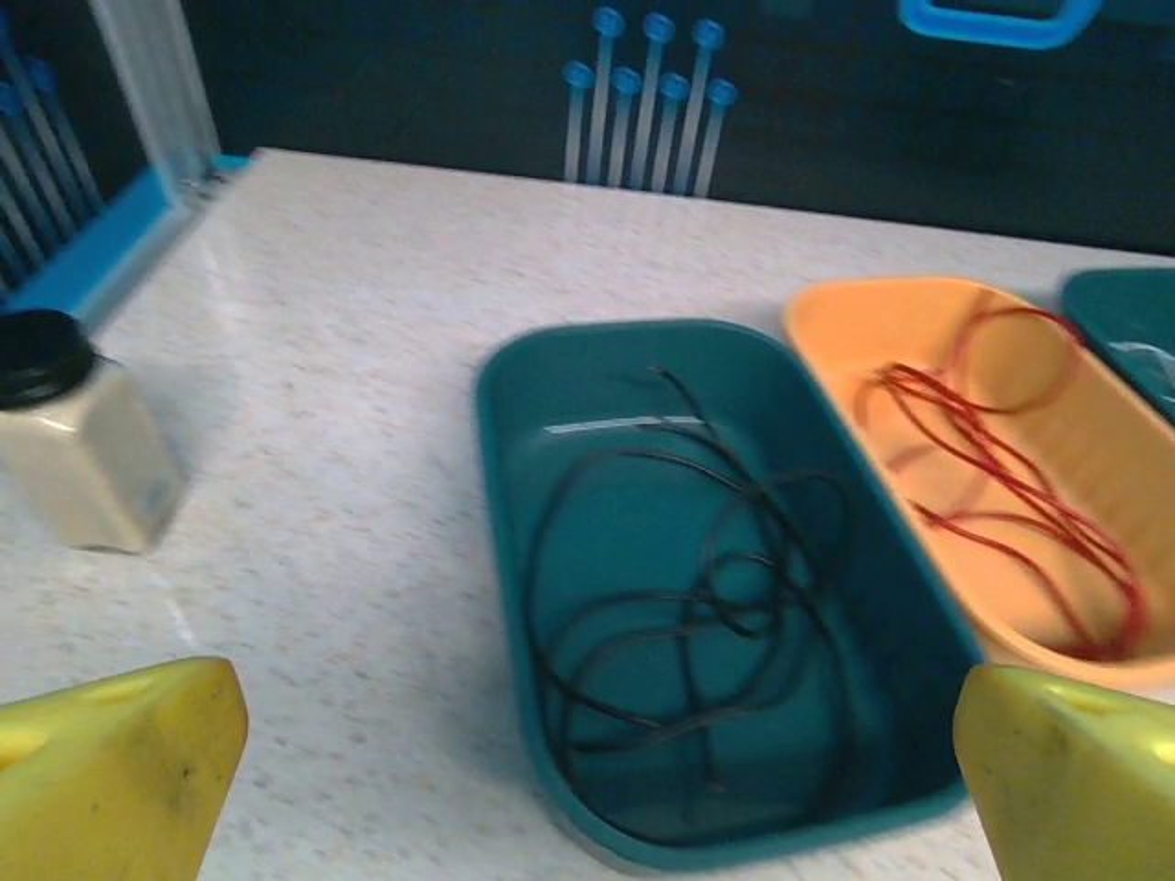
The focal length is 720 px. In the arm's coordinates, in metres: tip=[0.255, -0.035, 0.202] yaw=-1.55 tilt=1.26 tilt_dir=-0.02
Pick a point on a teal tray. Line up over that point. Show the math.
Teal tray: at (503, 553)
Going straight down, the gripper lands: below the image
Gap right in the image ≈ -0.021 m
Gap up in the image ≈ 0.113 m
Image right, in the arm's axes = (cos(yaw), sin(yaw)) = (cos(-1.55), sin(-1.55)) = (0.021, -1.000)
Image up, in the arm's axes = (-sin(yaw), cos(yaw)) = (1.000, 0.021)
Move = gap right * image right + gap up * image up = -0.021 * (0.021, -1.000) + 0.113 * (1.000, 0.021) = (0.113, 0.023) m
Goal = tip + move = (0.255, -0.035) + (0.113, 0.023) = (0.368, -0.012) m
Length of the move = sqrt(0.113^2 + 0.023^2) = 0.115 m
Already lined up (within 0.02 m)? 0.115 >= 0.02, so no
